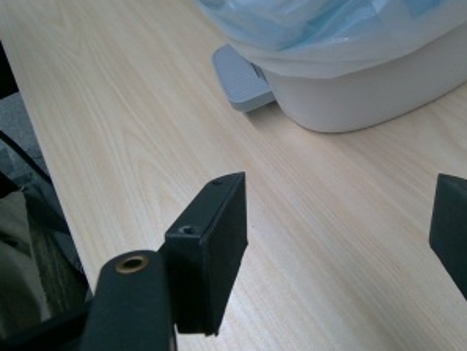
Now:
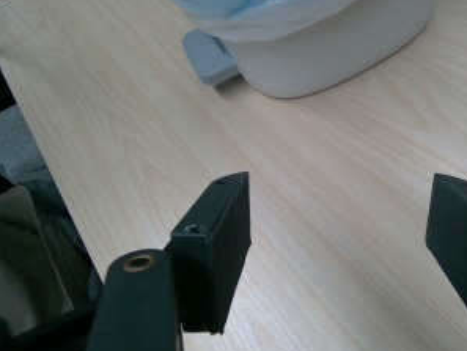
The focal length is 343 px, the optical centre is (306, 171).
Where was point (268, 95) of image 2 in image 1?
[304, 127]
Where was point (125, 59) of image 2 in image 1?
[144, 67]
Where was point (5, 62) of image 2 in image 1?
[13, 54]
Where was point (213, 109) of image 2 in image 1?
[240, 136]
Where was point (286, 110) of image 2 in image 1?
[324, 147]
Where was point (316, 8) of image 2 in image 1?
[386, 48]
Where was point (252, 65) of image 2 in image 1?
[294, 97]
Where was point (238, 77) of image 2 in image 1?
[273, 105]
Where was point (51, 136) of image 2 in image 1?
[58, 148]
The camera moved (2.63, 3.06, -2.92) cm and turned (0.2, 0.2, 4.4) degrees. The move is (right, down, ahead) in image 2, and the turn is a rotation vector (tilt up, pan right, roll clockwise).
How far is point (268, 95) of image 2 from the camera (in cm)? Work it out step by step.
Match in image 1: (304, 127)
Lens distortion: small
With the camera's turn undone = (304, 127) rotated by (-0.2, -0.2, -4.4) degrees = (299, 129)
Disparity in y = 129 - 95 = 34 px
Pixels from centre = 129 - 171 = -42 px
Depth = (focal length * move down - pixels from centre * move ahead) / disparity = (343 * 3.06 - (-42) * (-2.92)) / 34 = (1049.58 - 122.64) / 34 = 926.94 / 34 = 27.3 cm
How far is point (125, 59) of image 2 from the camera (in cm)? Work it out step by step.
Match in image 1: (144, 67)
Lens distortion: small
With the camera's turn undone = (144, 67) rotated by (-0.2, -0.2, -4.4) degrees = (135, 81)
Disparity in y = 81 - 59 = 22 px
Pixels from centre = 81 - 171 = -90 px
Depth = (focal length * move down - pixels from centre * move ahead) / disparity = (343 * 3.06 - (-90) * (-2.92)) / 22 = (1049.58 - 262.8) / 22 = 786.78 / 22 = 35.8 cm
